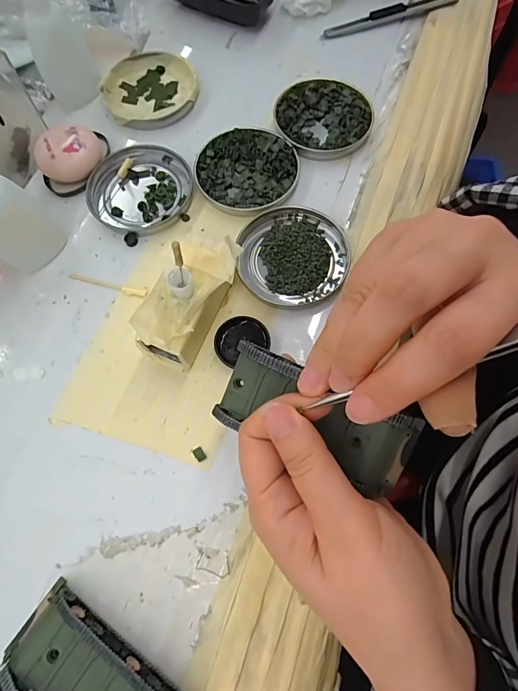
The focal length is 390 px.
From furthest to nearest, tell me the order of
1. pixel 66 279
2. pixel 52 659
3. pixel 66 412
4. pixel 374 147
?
pixel 374 147, pixel 66 279, pixel 66 412, pixel 52 659

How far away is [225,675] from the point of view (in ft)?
0.642

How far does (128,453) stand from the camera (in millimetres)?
239

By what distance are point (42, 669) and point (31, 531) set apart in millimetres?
68

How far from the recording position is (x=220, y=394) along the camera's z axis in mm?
249

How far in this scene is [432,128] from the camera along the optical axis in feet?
1.018

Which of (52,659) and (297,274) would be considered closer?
(52,659)

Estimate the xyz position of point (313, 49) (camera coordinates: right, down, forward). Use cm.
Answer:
(5.0, -27.2, 35.6)

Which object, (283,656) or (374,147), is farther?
(374,147)

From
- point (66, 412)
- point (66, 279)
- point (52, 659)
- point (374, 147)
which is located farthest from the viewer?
point (374, 147)

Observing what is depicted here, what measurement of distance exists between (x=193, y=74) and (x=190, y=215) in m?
0.137

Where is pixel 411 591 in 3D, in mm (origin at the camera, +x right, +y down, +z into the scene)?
(56, 91, 143)

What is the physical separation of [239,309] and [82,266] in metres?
0.120

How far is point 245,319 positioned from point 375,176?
157mm

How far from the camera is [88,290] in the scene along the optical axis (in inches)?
10.90

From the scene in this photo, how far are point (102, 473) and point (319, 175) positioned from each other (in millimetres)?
266

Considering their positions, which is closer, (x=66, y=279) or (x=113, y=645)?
(x=113, y=645)

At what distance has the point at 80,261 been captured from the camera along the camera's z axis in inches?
11.24

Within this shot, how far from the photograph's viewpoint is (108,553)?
0.221 m

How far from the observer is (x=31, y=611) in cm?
21.1

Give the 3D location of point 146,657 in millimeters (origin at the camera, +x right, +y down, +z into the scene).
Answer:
(-59, 164, 204)

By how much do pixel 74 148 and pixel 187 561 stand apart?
0.295 meters

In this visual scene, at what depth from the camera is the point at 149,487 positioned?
23.2 cm
